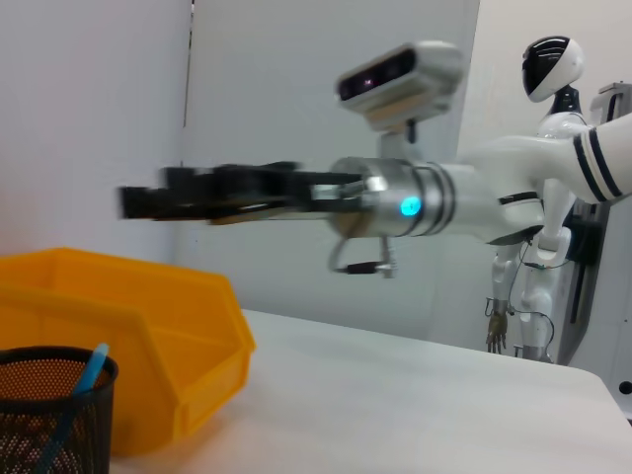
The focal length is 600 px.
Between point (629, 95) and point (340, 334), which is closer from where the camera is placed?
point (340, 334)

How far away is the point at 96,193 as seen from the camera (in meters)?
0.706

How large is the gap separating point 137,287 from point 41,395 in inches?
7.67

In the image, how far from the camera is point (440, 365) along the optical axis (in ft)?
2.407

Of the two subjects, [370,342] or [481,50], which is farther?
[481,50]

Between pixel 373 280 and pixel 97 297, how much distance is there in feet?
1.403

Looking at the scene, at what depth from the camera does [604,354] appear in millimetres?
1976

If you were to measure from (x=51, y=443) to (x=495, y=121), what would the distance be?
2477 millimetres

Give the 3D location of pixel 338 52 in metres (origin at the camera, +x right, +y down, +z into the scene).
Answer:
(0.041, -0.264, 0.853)

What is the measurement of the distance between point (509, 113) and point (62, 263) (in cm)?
227.7

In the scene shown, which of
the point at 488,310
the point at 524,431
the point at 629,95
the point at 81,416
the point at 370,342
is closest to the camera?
the point at 81,416

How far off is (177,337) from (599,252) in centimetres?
172.1

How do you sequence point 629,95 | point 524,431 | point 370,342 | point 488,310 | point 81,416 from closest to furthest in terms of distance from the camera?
1. point 81,416
2. point 524,431
3. point 370,342
4. point 629,95
5. point 488,310

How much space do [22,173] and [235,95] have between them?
39.2 cm

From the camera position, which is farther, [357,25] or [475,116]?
[475,116]

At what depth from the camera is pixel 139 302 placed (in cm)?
57.2

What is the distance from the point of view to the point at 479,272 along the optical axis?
2475 mm

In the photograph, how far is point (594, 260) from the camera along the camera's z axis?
6.349 ft

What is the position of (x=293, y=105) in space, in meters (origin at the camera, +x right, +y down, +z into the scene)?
(-0.023, -0.197, 0.880)

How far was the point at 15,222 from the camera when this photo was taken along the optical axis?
0.574 m

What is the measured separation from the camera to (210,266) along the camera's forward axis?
94.8 centimetres

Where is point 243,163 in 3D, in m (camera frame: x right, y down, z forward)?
(-0.100, -0.116, 0.914)

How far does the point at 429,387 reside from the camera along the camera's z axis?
0.661 metres
